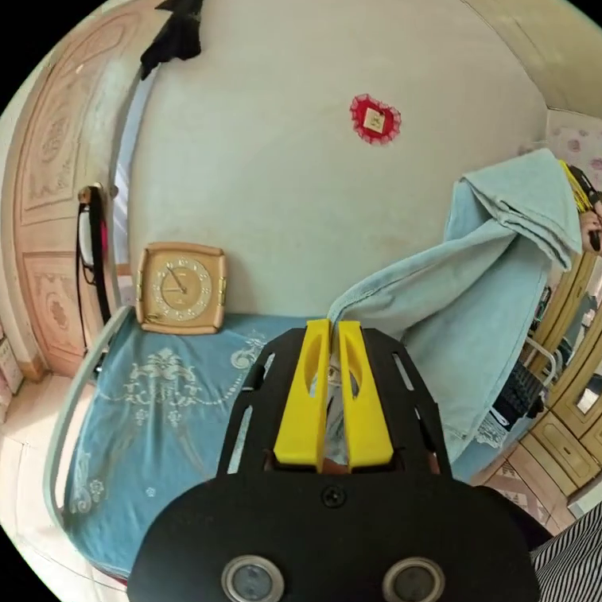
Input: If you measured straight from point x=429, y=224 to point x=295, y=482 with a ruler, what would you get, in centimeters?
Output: 174.0
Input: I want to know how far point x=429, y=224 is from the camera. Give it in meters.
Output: 1.397
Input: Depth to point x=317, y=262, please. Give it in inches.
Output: 52.7
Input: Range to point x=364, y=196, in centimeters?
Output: 121.5
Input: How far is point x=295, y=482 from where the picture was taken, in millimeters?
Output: 46
